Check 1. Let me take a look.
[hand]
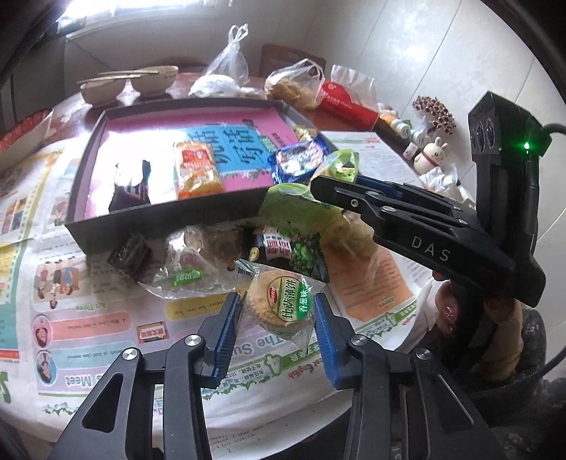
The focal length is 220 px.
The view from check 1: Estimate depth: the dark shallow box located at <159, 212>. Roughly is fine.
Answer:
141 millimetres
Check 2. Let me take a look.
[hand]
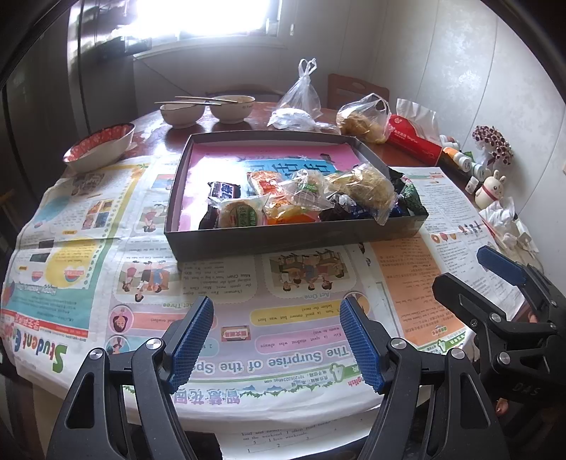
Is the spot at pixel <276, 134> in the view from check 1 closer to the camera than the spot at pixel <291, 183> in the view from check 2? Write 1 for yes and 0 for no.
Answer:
0
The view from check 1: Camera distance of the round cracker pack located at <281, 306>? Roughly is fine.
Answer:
110 millimetres
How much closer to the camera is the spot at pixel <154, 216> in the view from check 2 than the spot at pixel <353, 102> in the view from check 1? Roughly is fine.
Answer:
235 millimetres
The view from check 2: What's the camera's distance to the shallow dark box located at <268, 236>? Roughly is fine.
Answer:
195 millimetres
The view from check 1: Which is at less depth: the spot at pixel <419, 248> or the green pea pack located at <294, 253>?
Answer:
the spot at pixel <419, 248>
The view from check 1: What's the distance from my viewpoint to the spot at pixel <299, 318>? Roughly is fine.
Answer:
108 millimetres
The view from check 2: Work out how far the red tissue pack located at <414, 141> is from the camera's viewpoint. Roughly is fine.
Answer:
460 millimetres
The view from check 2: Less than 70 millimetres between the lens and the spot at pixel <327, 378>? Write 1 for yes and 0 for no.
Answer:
0
